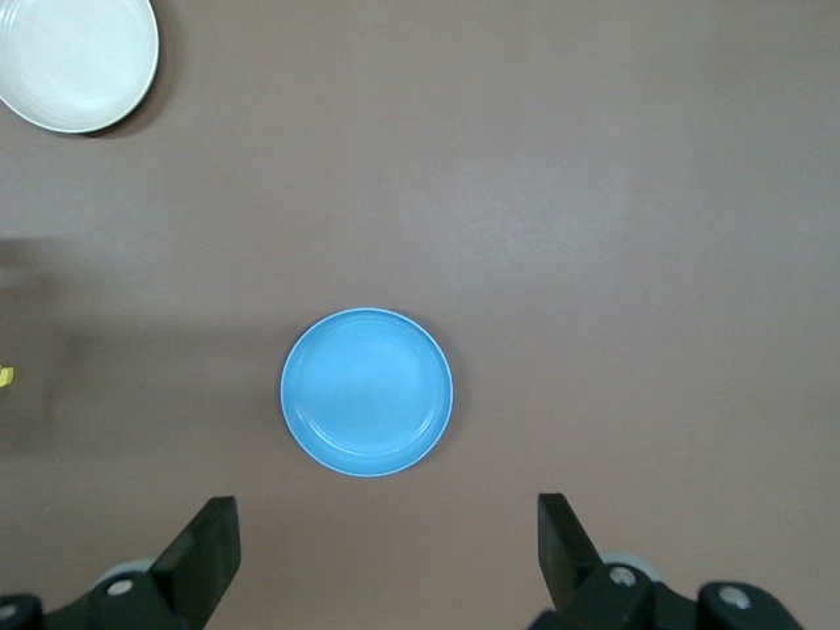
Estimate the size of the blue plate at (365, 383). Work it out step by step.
Physical size ≈ 19.8 cm
Edge pixels: (280, 392), (452, 392)
Apparent size = 452 - 280 = 172 px
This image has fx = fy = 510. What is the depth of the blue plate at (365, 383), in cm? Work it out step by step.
Distance = focal length * physical size / apparent size = 510 * 19.8 / 172 = 58.7 cm
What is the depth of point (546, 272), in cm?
59.3
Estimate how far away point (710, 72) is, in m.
0.57
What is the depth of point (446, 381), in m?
0.59
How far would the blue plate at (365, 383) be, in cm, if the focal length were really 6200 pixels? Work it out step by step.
Distance = focal length * physical size / apparent size = 6200 * 19.8 / 172 = 713.7 cm
